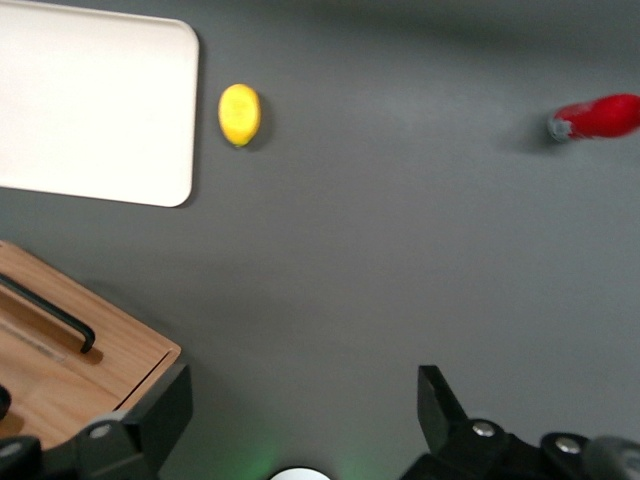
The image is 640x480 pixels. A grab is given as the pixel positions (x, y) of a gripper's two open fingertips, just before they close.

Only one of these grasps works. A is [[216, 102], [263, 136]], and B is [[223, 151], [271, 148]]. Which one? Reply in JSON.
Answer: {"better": "A", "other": "slips"}

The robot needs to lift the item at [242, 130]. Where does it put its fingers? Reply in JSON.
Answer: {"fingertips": [[218, 115], [268, 118]]}

